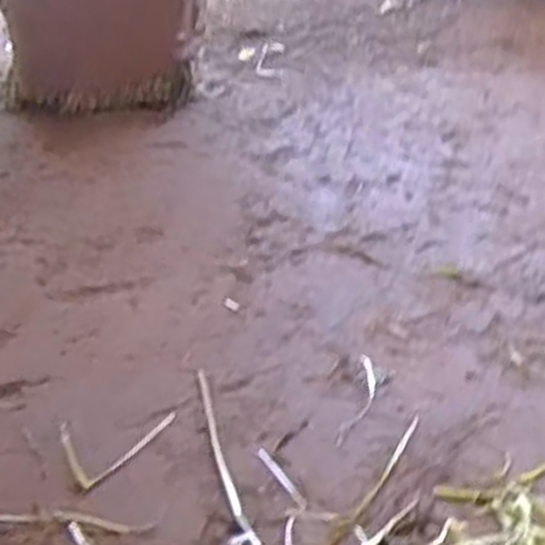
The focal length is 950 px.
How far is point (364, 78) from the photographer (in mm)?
2133

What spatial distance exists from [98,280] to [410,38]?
1147mm

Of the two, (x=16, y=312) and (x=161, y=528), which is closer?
(x=161, y=528)

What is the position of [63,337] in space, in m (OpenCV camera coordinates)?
(-0.306, 0.096, 1.417)

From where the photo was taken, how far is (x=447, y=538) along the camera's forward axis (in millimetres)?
1004

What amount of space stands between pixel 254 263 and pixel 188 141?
0.539 m

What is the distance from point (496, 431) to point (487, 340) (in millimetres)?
185

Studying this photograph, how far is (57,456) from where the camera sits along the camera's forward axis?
3.995ft

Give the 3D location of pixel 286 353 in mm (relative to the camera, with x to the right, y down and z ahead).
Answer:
(21, 113, 1324)

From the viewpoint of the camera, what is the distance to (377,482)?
42.96 inches

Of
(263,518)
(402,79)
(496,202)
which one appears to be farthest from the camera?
(402,79)

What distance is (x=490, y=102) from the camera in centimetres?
196.1

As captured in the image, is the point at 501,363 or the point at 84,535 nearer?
the point at 84,535

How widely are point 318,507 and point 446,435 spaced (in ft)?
0.653

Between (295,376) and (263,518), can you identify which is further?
(295,376)

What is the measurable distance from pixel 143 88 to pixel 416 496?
1366 millimetres

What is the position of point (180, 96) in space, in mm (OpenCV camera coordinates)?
(-203, -390, 2154)

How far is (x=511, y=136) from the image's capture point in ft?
5.955

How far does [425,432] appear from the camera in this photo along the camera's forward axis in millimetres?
1167

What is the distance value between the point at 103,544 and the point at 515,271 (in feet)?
2.416

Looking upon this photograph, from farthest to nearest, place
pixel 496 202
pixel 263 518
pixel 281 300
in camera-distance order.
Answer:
pixel 496 202, pixel 281 300, pixel 263 518

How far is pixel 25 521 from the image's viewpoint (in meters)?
1.132

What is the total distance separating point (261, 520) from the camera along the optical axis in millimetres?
1071
